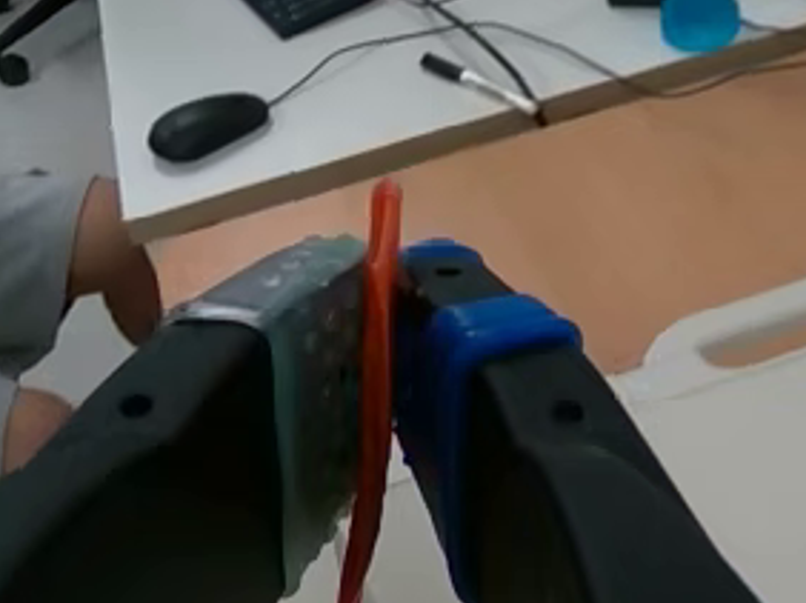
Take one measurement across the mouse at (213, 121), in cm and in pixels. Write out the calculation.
True size ~ 10.2 cm
Opposite edges: (155, 151), (262, 97)
Size in the image = sqrt((262 - 155)**2 + (151 - 97)**2) = 120 px
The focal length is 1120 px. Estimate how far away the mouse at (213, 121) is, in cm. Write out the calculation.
Distance = focal length * true size / size in the image = 1120 * 10.2 / 120 = 95.2 cm
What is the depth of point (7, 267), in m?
1.152
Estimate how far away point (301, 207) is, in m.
0.887
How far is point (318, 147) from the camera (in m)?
0.928
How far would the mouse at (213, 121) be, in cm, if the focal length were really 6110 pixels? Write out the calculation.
Distance = focal length * true size / size in the image = 6110 * 10.2 / 120 = 519.3 cm
